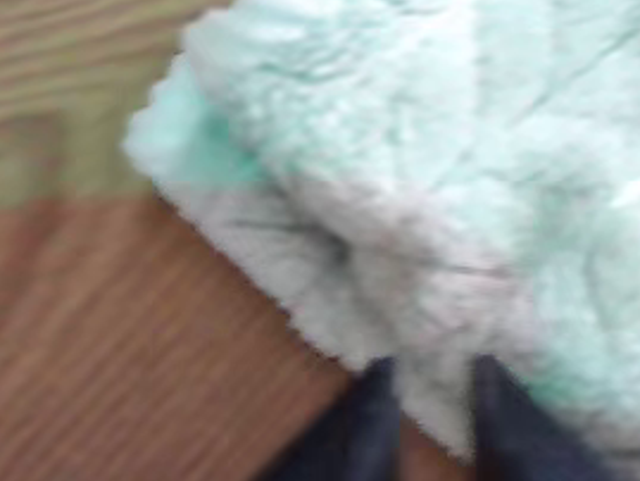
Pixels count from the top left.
Between the surface at (103, 210) and the surface at (498, 84), the greater distance from the camera belongs to the surface at (103, 210).
A straight line from the surface at (182, 217) to the surface at (498, 84) would be 61 mm long.
Between the surface at (317, 48) and the surface at (182, 217), the object deeper in the scene is the surface at (182, 217).
The picture puts the surface at (417, 255) at a depth of 150 mm.
The distance from the surface at (103, 210) to the surface at (417, 255) is 65 mm.
